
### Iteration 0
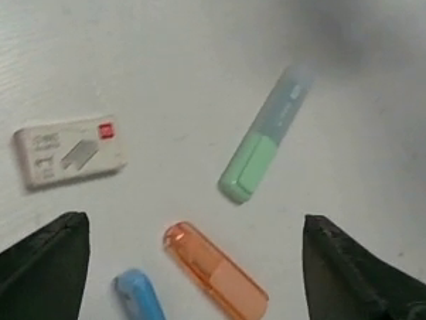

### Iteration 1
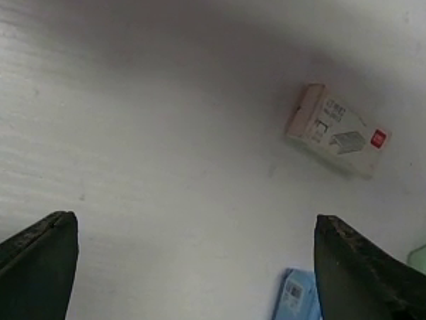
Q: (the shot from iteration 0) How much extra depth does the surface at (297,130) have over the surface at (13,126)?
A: approximately 11.4 centimetres
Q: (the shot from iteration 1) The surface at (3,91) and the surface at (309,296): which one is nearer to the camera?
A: the surface at (3,91)
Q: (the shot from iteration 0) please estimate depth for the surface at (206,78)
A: approximately 37.2 centimetres
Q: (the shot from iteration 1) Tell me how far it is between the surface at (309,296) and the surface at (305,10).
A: approximately 14.5 centimetres
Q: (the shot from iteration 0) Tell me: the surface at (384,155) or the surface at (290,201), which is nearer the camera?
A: the surface at (290,201)
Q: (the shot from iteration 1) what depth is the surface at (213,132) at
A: approximately 26.7 centimetres
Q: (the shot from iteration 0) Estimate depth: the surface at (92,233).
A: approximately 31.5 centimetres
